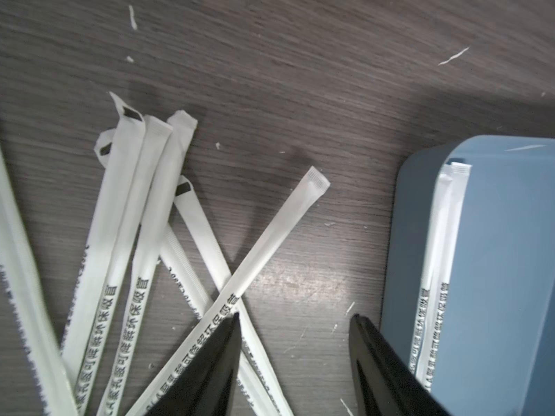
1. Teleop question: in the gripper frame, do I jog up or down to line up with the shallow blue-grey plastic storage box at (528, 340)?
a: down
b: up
a
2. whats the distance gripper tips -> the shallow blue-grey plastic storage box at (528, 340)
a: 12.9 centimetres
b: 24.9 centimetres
b
